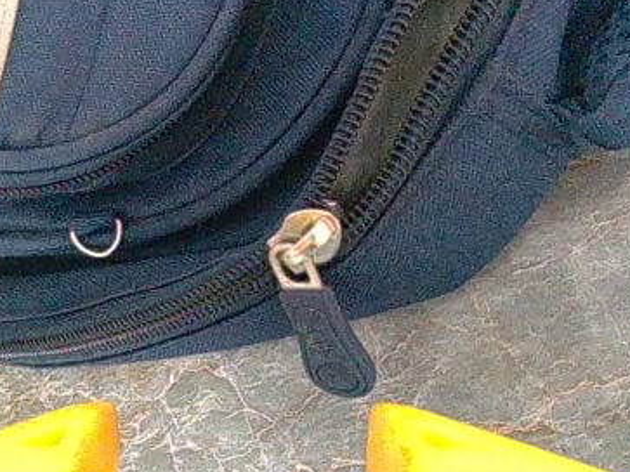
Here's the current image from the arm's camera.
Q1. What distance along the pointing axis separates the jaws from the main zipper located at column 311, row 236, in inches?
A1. 1.4in

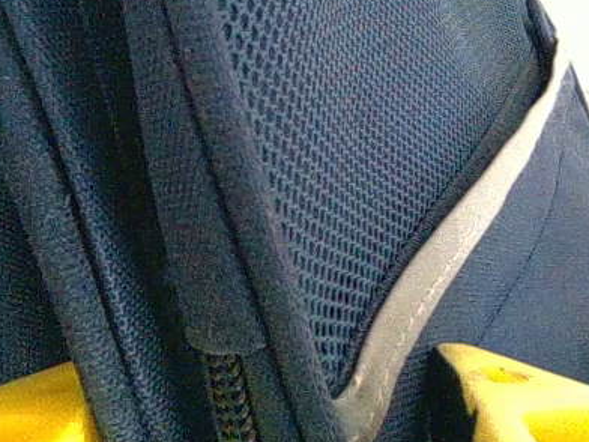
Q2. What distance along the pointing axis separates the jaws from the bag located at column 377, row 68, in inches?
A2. 0.8in

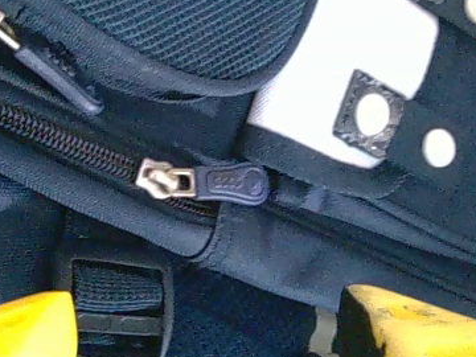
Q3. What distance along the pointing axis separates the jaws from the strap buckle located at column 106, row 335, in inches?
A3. 1.1in

